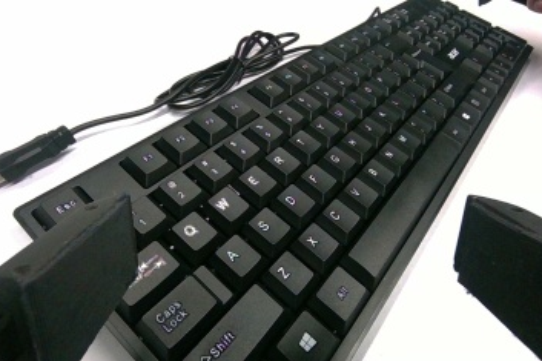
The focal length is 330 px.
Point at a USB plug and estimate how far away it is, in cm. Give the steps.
Location: (13, 165)
Endpoints: (15, 150), (27, 173)
Apparent span = sqrt((27 - 15)^2 + (173 - 150)^2) = 26 px
True span ≈ 1.2 cm
Depth = focal length * true span / apparent span = 330 * 1.2 / 26 = 15.2 cm
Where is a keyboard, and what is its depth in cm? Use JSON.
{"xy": [289, 186], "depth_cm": 15.2}
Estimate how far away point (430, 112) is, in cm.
21.3
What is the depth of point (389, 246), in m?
0.144
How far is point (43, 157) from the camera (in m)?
0.156
